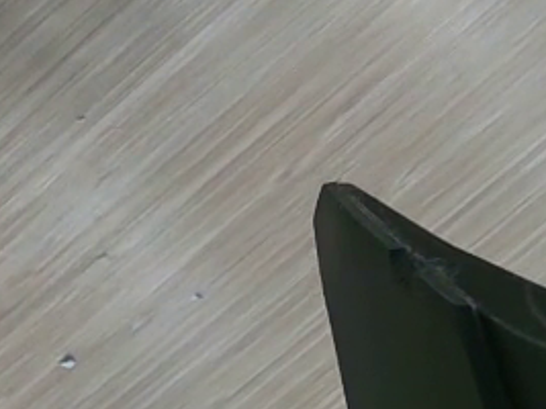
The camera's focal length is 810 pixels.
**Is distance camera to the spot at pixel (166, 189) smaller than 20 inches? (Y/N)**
Y

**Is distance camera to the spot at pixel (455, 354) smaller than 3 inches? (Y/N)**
N

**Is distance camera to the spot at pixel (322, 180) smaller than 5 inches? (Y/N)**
N

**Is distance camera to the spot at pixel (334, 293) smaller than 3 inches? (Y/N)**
N

